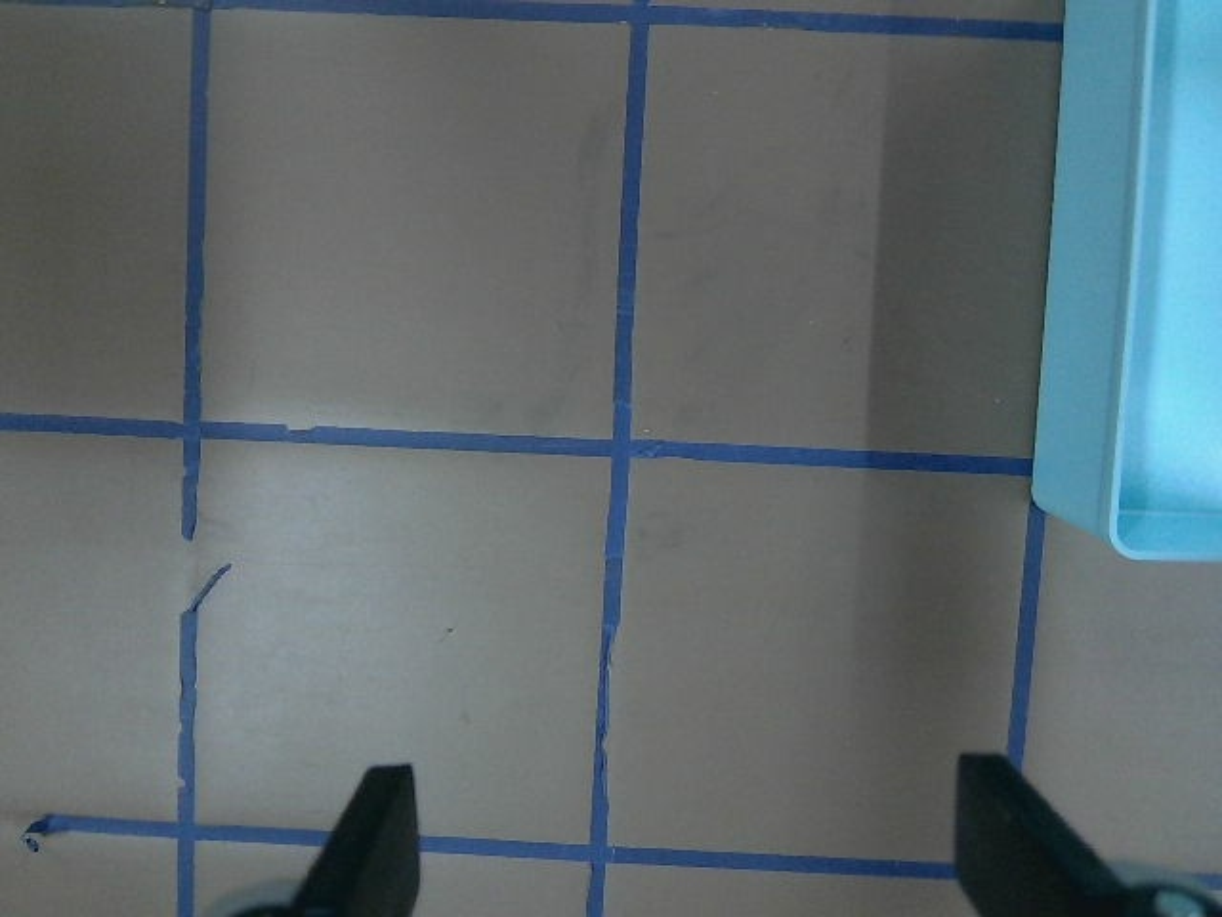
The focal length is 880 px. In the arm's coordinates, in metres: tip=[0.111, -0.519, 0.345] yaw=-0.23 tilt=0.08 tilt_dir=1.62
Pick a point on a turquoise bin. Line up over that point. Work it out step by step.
Turquoise bin: at (1127, 304)
Spot straight below the gripper: (652, 549)
Gap right in the picture ≈ 0.216 m
Gap up in the picture ≈ 0.122 m
Picture right, in the arm's axes = (cos(yaw), sin(yaw)) = (cos(-0.23), sin(-0.23)) = (0.974, -0.228)
Picture up, in the arm's axes = (-sin(yaw), cos(yaw)) = (0.228, 0.974)
Move = gap right × picture right + gap up × picture up = 0.216 × (0.974, -0.228) + 0.122 × (0.228, 0.974) = (0.238, 0.070) m
Target = tip + move = (0.111, -0.519) + (0.238, 0.070) = (0.349, -0.449) m
Length of the move = √(0.238² + 0.070²) = 0.248 m
Already lined up (within 0.02 m)? 0.248 ≥ 0.02, so no
